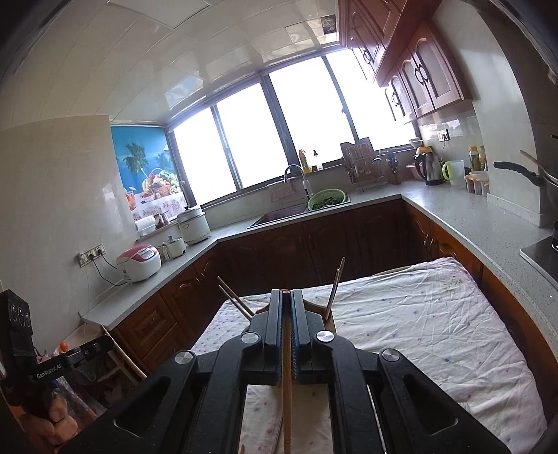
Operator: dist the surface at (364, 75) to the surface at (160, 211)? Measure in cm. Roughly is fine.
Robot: 241 cm.
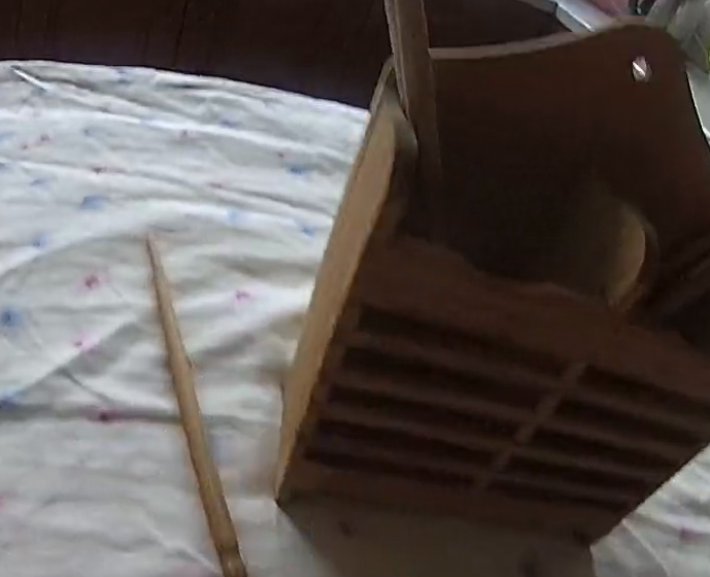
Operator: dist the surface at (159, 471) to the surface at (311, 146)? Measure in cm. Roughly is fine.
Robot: 27 cm.
